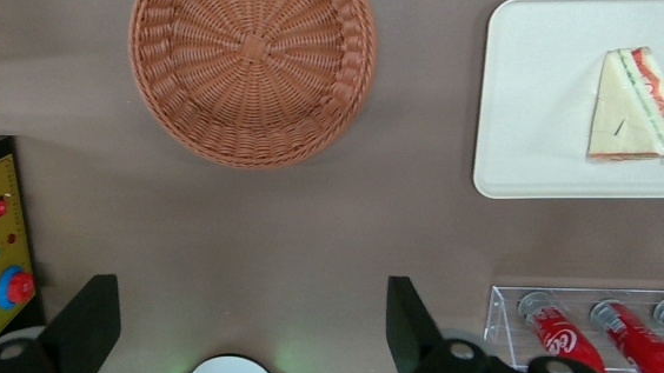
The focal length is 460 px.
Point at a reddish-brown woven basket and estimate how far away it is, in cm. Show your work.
Position in the image: (254, 37)
Edge pixels: (131, 42), (376, 42)
Apparent size = 376 - 131 = 245 px
True size: about 28.9 cm
Distance from the camera = focal length * true size / apparent size = 460 * 28.9 / 245 = 54.3 cm
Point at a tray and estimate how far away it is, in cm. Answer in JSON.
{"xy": [548, 47], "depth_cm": 57.5}
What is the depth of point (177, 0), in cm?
56.0
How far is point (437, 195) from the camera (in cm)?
64.1
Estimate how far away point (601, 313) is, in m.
0.665
